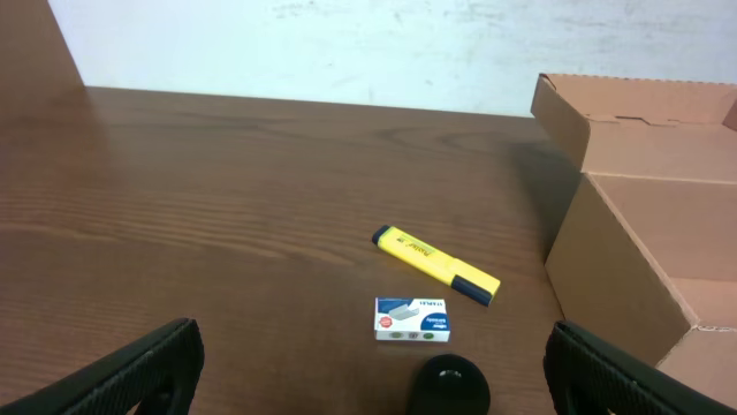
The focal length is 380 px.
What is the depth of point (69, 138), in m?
0.493
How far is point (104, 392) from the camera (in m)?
0.063
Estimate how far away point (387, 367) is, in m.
0.255
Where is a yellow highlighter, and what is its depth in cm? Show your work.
Location: (464, 277)
Endpoints: (375, 233), (495, 294)
Span in pixels = √((495 - 375)² + (294 - 233)²) = 135 px
True span ≈ 11.4 cm
Distance = focal length · true span / span in pixels = 380 · 11.4 / 135 = 32.1 cm
